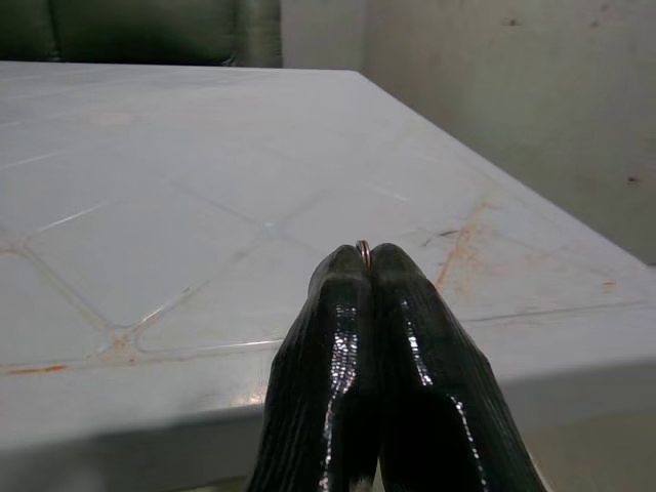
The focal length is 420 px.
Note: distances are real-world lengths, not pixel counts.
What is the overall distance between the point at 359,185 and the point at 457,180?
92 millimetres

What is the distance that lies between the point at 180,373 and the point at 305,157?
0.870ft

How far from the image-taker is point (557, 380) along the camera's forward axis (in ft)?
0.577

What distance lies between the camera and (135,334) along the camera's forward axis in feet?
0.596

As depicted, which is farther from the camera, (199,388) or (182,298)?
(182,298)

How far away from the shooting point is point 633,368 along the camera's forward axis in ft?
0.604

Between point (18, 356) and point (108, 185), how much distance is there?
0.173 m

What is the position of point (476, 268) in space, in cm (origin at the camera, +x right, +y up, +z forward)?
(8.7, -1.6, 24.3)

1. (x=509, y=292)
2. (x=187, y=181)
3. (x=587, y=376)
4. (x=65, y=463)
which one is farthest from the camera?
(x=187, y=181)

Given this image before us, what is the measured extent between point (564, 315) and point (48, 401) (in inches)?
9.02

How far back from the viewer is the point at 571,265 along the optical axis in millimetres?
250

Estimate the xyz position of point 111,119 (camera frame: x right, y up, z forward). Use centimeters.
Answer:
(-23.7, 13.4, 45.4)

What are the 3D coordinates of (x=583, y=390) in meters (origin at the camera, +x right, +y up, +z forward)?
(0.113, -0.065, 0.181)

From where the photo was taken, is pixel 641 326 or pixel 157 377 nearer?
pixel 157 377

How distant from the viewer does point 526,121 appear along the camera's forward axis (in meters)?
0.811

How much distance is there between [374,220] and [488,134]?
72.3cm

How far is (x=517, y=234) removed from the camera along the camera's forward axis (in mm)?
281

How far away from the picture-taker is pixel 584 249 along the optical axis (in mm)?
268

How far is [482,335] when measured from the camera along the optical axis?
0.630 ft

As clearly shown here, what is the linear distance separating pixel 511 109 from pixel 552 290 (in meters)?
0.721

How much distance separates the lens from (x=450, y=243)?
0.267 metres

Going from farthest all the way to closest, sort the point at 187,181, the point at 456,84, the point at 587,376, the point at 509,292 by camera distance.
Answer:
the point at 456,84
the point at 187,181
the point at 509,292
the point at 587,376
